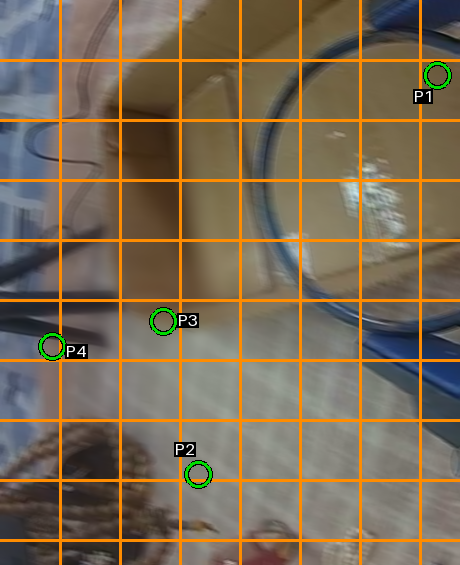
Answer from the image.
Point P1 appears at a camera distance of 0.230 m.
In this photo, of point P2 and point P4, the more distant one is point P4.
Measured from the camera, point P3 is 0.331 m away.
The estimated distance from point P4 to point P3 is 0.334 m.
